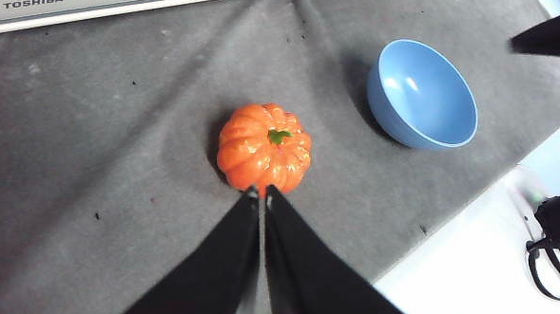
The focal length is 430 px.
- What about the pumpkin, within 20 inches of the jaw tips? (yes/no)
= yes
